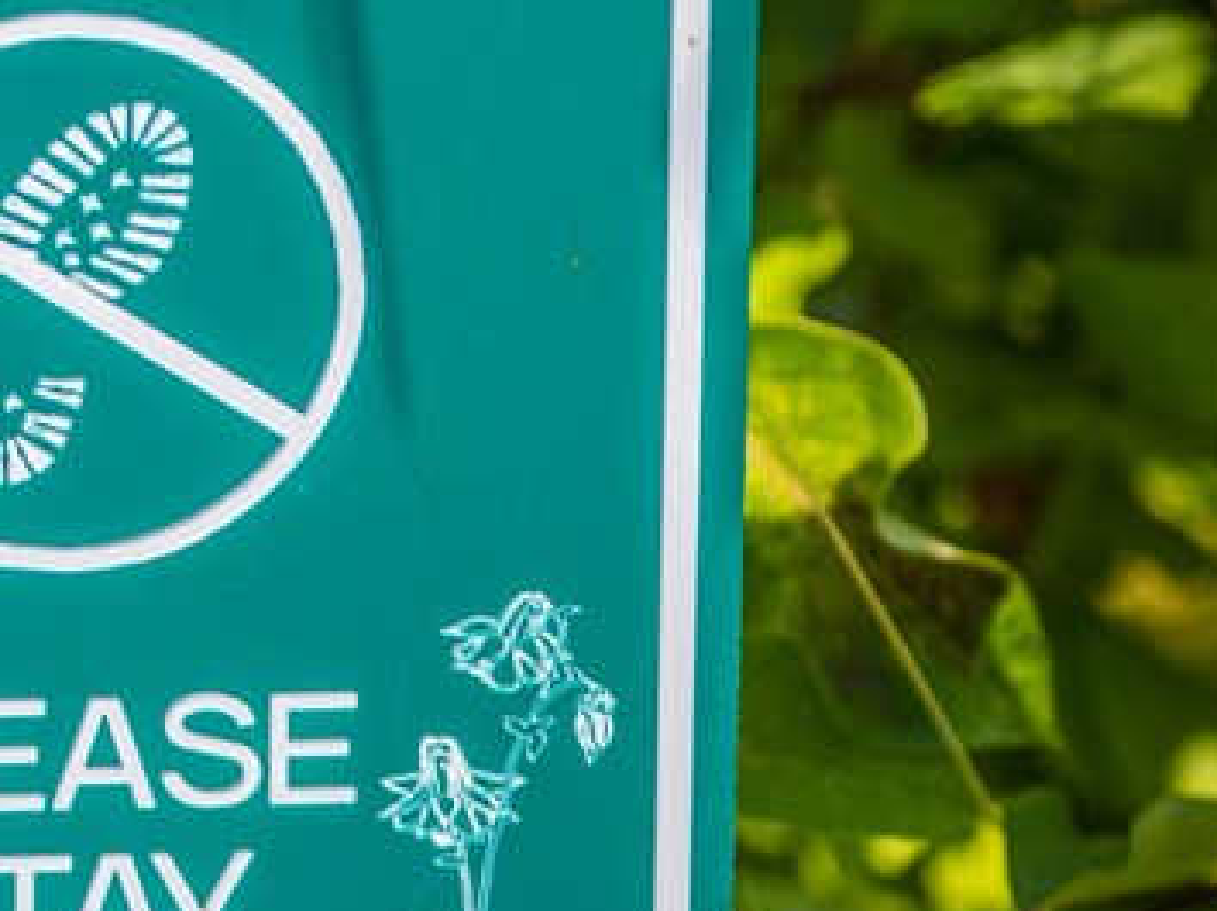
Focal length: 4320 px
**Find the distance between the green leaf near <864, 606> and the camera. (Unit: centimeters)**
75.0 centimeters

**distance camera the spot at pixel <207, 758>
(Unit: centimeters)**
65.4 centimeters

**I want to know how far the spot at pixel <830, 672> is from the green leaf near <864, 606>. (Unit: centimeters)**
1.4 centimeters

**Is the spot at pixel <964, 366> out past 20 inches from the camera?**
yep

